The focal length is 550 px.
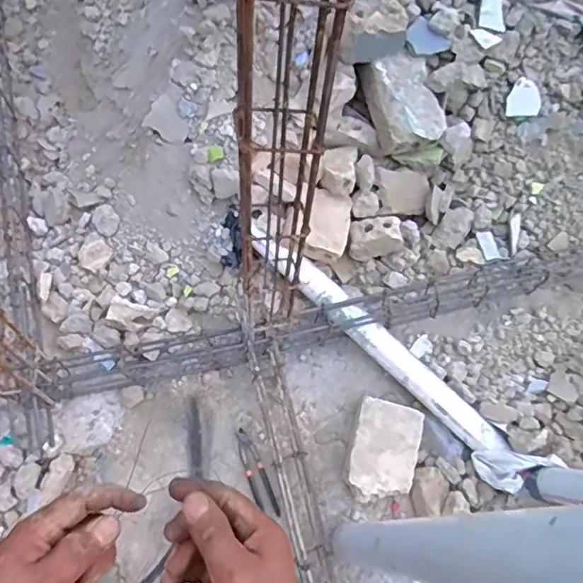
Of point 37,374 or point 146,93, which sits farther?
point 146,93

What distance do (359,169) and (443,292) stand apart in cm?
40.0

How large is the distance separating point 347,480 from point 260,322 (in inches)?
17.00

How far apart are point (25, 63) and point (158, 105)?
72.1 cm

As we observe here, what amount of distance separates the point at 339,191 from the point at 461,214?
357 mm

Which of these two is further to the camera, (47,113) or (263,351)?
(47,113)

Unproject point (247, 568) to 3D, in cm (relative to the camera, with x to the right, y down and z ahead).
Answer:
(-3.0, 18.7, 37.2)

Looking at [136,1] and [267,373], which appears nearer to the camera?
[267,373]

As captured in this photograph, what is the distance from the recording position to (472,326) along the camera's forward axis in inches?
58.20

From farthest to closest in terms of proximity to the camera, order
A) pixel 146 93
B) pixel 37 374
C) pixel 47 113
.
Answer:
pixel 47 113 > pixel 146 93 > pixel 37 374

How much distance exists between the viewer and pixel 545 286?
1.532 m

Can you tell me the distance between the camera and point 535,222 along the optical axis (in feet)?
5.019

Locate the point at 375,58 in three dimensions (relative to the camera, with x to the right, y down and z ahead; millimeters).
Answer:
(209, -582, 1379)

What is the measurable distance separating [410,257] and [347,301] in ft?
0.824

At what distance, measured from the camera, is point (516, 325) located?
1.490m

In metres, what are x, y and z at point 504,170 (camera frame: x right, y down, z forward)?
(0.578, -0.328, 1.502)

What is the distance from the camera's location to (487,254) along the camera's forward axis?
1.543m

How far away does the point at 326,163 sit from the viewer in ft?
4.814

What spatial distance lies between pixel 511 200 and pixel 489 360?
17.57 inches

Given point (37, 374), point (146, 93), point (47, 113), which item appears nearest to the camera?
point (37, 374)

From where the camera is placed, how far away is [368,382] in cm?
144.2

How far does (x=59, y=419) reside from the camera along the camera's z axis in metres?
1.316

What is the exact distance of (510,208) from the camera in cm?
152.4
